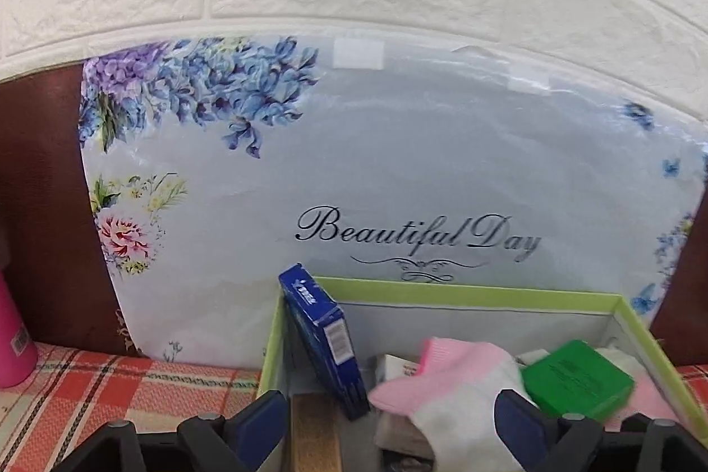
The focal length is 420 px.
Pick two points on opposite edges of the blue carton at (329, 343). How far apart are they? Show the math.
Actual span: about 11.3 cm
Opposite edges: (295, 265), (361, 415)
Apparent span = sqrt((361 - 295)^2 + (415 - 265)^2) = 164 px
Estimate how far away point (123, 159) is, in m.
0.229
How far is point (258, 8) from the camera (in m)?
0.210
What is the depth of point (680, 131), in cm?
25.0
